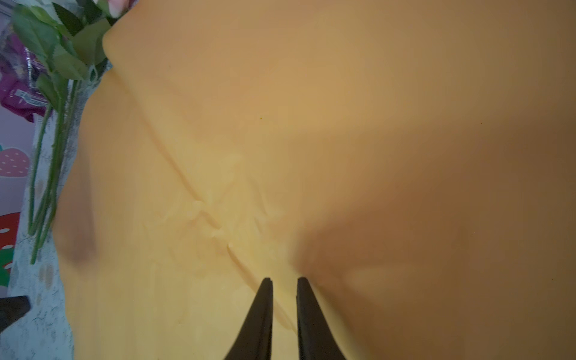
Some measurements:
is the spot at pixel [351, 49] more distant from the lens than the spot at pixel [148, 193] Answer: no
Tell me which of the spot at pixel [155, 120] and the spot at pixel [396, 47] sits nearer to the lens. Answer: the spot at pixel [396, 47]
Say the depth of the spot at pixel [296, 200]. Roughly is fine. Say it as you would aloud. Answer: thirteen centimetres
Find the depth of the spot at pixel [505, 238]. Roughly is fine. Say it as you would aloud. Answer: eight centimetres
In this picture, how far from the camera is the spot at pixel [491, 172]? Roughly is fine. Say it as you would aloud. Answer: nine centimetres
